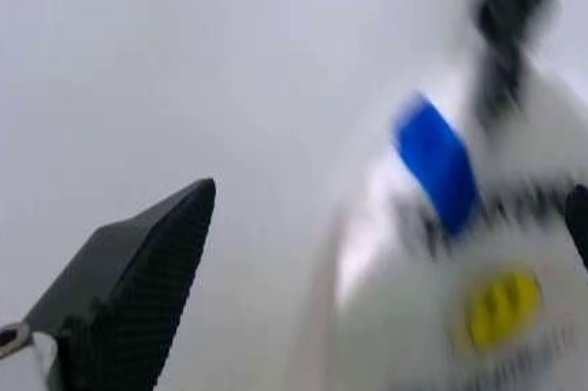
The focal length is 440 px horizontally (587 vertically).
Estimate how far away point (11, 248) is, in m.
0.341
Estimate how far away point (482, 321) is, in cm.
45.5
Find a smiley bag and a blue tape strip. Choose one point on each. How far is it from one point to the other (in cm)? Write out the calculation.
Smiley bag: at (472, 334), depth ≈ 44.4 cm
Blue tape strip: at (432, 151), depth ≈ 40.0 cm
Difference across the image ≈ 14.3 cm
Depth difference = 44.4 − 40.0 = 4.4 cm
Straight-line distance = √(difference across the image² + depth difference²) = √(14.3² + 4.4²) = 15.0 cm
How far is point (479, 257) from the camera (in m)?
0.449
